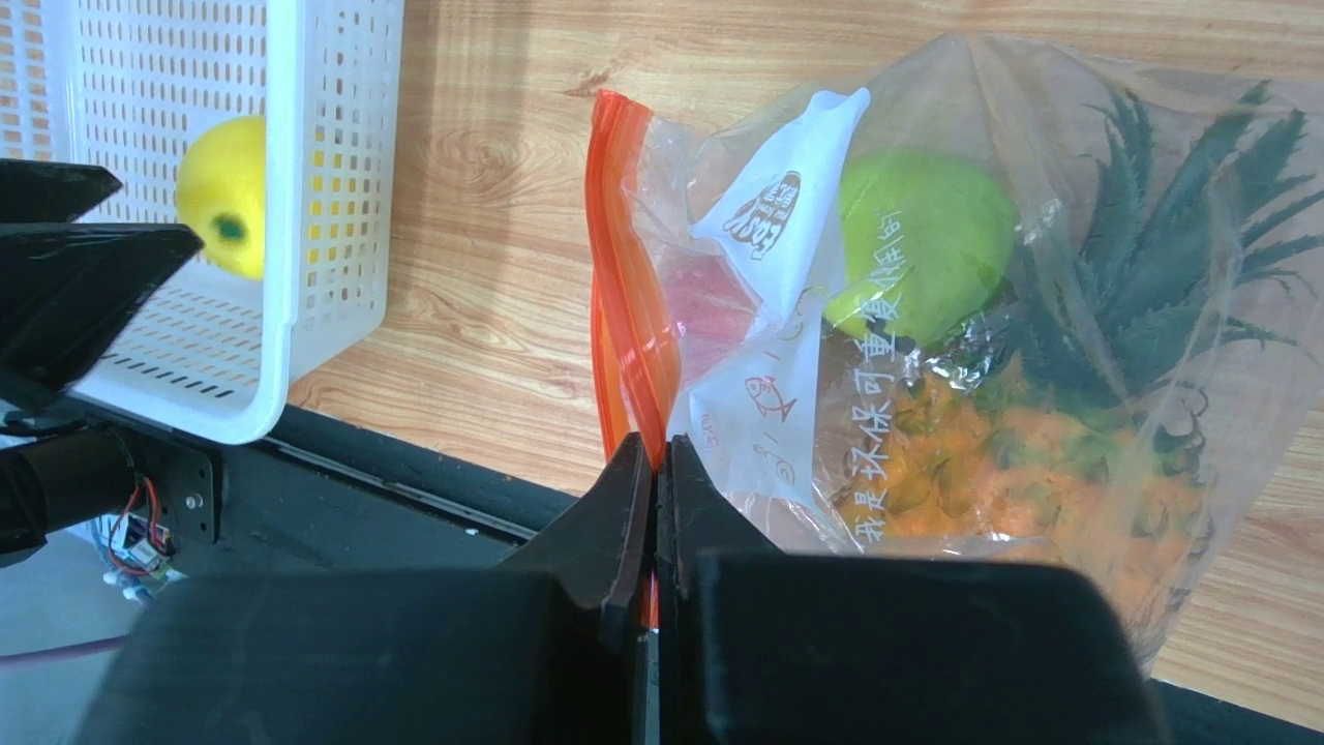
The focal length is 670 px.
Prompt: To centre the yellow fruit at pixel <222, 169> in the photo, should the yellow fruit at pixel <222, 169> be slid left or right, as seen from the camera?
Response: right

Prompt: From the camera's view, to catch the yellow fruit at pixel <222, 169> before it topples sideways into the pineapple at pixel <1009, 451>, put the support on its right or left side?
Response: right

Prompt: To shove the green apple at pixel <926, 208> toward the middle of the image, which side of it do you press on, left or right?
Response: right

